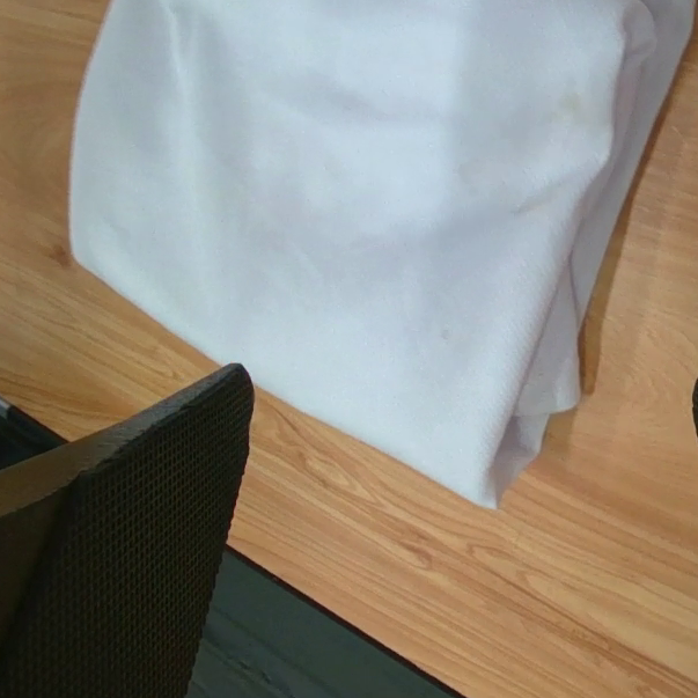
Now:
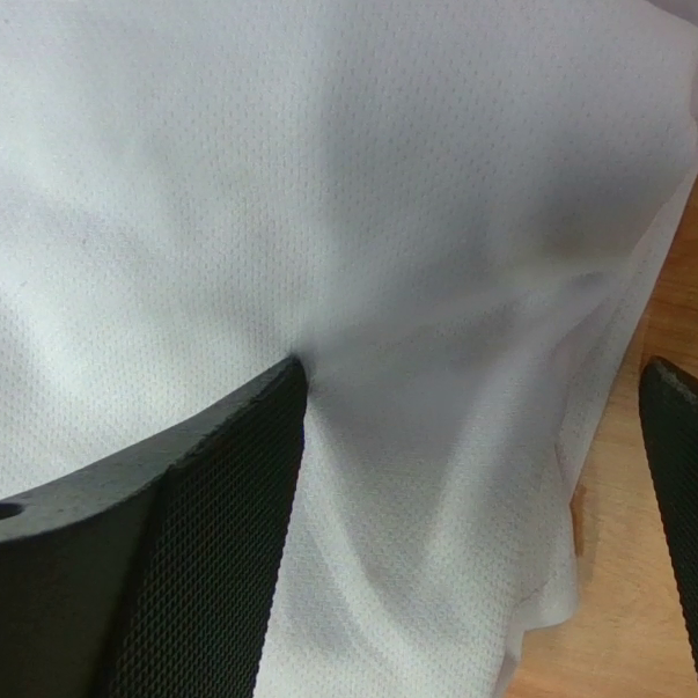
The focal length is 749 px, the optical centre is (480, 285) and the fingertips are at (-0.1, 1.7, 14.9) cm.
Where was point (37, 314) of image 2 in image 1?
[313, 152]
